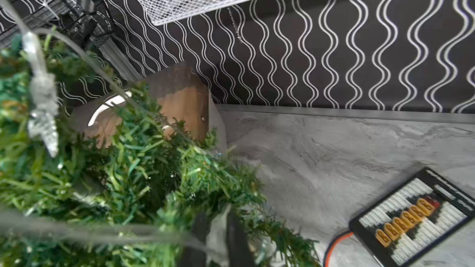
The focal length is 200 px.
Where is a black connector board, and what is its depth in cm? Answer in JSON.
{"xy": [426, 208], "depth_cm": 27.3}
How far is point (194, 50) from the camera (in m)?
0.545
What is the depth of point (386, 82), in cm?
38.6
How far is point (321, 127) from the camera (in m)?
0.436
